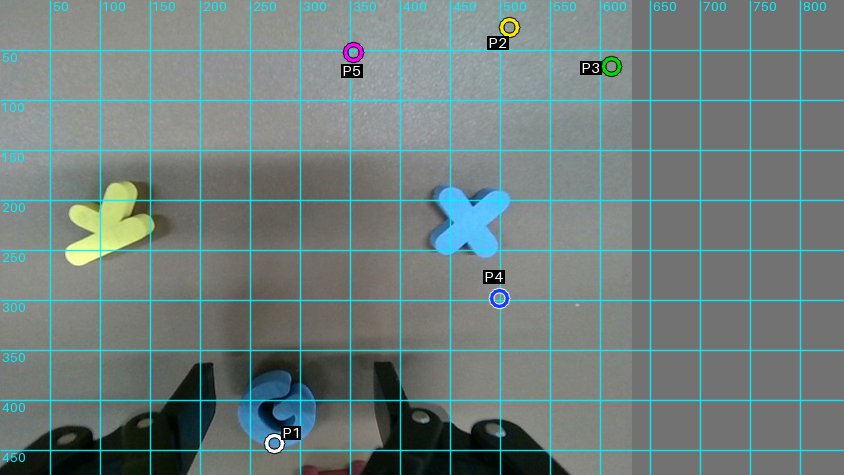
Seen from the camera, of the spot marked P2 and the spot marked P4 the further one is the spot marked P4.
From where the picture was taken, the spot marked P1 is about 0.160 m away.
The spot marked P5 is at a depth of 0.127 m.
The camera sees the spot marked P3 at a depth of 0.125 m.
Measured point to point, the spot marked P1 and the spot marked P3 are 0.186 m apart.
